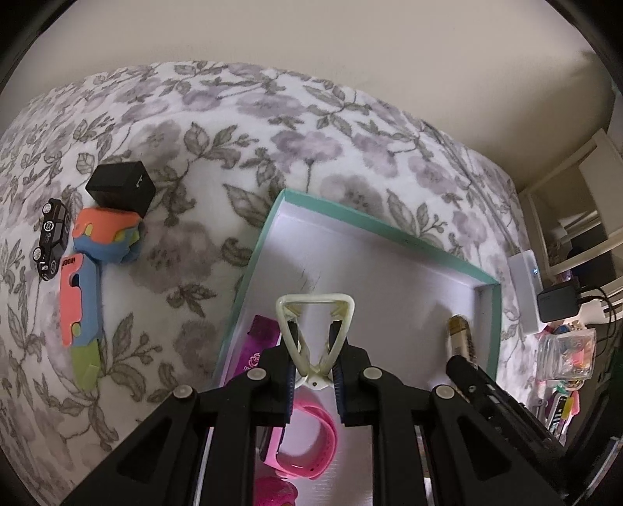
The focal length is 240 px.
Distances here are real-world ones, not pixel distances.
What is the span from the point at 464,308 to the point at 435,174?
0.164 m

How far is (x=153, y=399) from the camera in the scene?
0.122m

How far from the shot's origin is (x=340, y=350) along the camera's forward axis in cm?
9.4

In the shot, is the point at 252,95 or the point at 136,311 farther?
the point at 252,95

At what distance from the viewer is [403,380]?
0.166m

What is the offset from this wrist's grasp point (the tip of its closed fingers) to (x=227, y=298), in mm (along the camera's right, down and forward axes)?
(-57, -13, 28)

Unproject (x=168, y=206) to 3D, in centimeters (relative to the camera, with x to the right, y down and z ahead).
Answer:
(-11.6, -4.9, 16.6)

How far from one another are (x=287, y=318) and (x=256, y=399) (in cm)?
3.9

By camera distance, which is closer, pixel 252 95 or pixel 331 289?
pixel 331 289

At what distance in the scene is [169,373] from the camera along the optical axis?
0.433 feet

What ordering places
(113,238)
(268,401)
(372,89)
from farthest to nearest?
1. (372,89)
2. (113,238)
3. (268,401)

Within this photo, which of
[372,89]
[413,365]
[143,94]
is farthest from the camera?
[372,89]

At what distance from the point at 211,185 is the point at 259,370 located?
15.9cm

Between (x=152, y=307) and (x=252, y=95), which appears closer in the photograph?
(x=152, y=307)

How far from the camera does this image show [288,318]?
103 millimetres

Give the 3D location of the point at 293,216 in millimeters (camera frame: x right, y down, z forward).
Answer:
(-13, -40, 181)

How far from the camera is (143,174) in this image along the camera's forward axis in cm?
14.0

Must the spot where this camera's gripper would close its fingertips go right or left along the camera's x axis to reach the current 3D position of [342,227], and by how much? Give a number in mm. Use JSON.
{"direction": "right", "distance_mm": 25}

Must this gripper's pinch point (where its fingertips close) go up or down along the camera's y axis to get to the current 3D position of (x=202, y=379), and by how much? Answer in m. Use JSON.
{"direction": "down", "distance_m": 0.041}

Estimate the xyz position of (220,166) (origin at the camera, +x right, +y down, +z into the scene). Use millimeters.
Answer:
(-80, -89, 187)

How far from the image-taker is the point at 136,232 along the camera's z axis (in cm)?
14.2

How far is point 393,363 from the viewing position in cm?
16.8

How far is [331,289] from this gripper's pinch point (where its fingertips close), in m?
0.051

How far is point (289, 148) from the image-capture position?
20.9cm

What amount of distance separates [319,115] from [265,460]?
12.71 inches

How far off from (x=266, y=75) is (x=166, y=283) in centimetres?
29.3

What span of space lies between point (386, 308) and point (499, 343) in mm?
128
